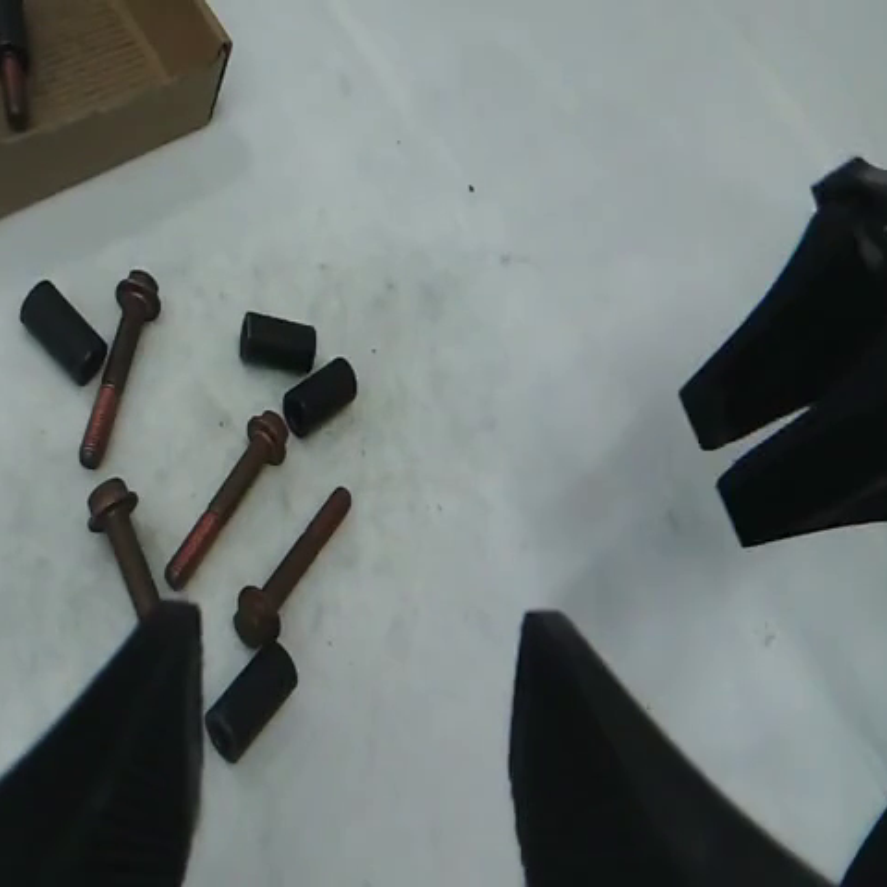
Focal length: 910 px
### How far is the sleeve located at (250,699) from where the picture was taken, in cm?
I'd say 27.9 centimetres.

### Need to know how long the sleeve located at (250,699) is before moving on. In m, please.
It measures roughly 0.034 metres.

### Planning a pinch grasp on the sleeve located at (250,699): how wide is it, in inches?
Looks like 0.6 inches.

